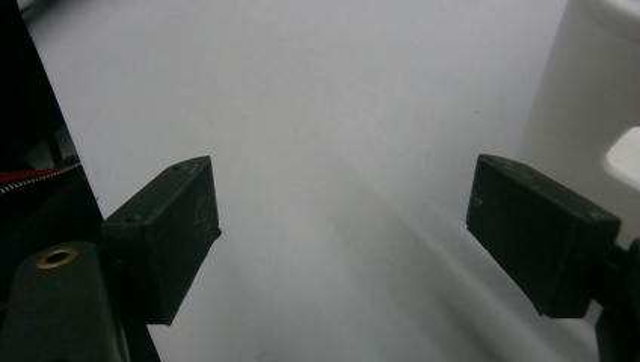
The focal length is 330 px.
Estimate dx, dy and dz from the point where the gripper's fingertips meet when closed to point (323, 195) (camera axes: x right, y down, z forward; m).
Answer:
(-0.007, 0.001, 0.048)

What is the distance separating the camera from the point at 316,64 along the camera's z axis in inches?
8.13

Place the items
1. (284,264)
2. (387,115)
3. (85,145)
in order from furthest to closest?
(85,145) > (387,115) > (284,264)

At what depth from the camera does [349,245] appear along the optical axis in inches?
5.68

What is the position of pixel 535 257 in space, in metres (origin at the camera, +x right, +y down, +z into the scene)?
(0.049, 0.017, 0.074)

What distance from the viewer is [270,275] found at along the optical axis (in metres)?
0.148

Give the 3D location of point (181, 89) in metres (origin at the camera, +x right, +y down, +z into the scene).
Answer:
(-0.098, -0.065, 0.232)

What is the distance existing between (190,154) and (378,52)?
0.129m

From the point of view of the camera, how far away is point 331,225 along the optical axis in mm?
151

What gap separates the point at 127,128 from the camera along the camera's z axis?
228 millimetres

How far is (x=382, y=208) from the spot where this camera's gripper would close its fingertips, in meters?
0.042

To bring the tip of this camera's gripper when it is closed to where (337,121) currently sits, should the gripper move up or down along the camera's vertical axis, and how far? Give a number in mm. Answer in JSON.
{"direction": "up", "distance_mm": 39}

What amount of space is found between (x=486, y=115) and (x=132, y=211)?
0.153 metres

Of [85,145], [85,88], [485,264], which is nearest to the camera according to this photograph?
[485,264]

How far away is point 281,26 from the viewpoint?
23.6cm

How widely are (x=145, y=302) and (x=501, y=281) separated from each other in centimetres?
11.8

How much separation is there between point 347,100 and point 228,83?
87 mm

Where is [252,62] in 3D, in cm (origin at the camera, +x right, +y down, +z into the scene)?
(-4.6, -8.1, 22.5)

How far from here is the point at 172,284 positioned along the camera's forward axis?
0.242ft

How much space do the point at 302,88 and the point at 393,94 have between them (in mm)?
55

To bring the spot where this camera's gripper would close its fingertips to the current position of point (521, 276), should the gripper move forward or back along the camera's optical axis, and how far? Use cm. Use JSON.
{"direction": "back", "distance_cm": 3.4}

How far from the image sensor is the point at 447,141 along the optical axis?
0.511ft

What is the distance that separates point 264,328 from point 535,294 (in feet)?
0.335

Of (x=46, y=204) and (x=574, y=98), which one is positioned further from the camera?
(x=46, y=204)

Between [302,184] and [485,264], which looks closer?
[485,264]

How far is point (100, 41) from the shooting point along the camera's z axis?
30.1 cm

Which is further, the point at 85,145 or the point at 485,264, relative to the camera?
the point at 85,145
